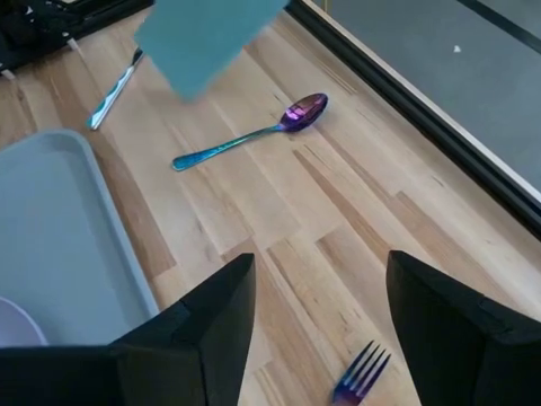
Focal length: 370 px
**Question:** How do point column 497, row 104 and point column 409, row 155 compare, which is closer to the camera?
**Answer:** Point column 409, row 155.

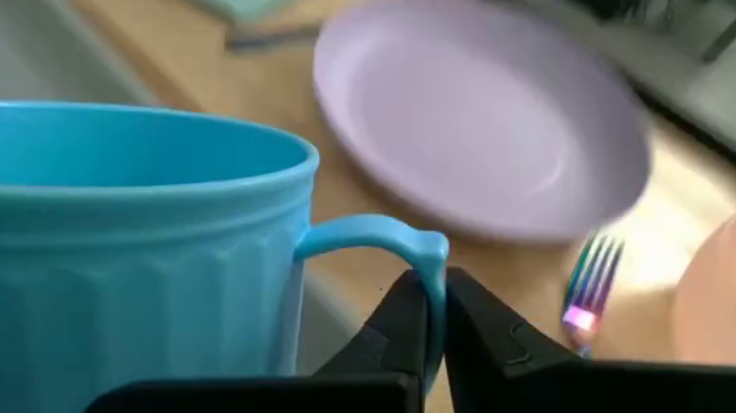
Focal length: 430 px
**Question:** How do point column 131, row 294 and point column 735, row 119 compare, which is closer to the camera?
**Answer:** Point column 131, row 294.

